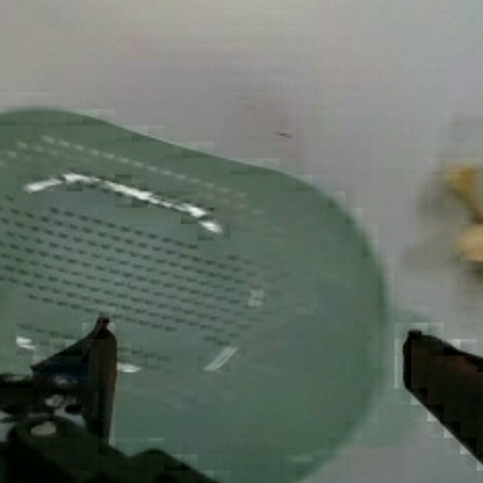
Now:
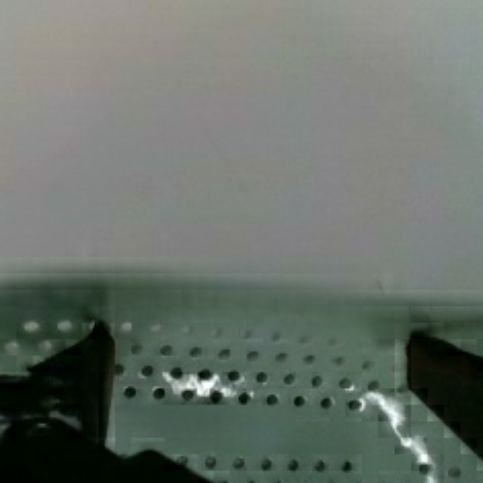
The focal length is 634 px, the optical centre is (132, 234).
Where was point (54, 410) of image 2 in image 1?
on the gripper
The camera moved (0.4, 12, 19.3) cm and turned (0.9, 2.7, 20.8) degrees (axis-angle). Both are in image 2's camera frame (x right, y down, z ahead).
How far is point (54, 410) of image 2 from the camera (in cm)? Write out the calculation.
Match in image 1: it moves with the camera, so can't triangulate
Depth ≈ 11.3 cm
